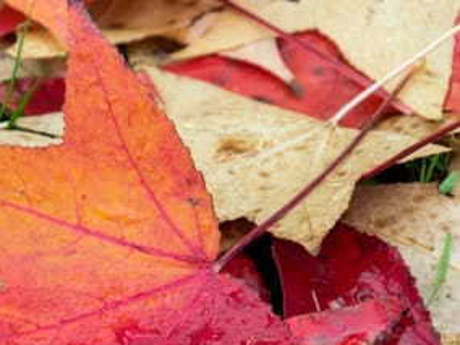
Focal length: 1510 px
- How far is the decaying leaf @ (268, 156) from where the picture was taken in meters? Leave out the unit.
= 0.347
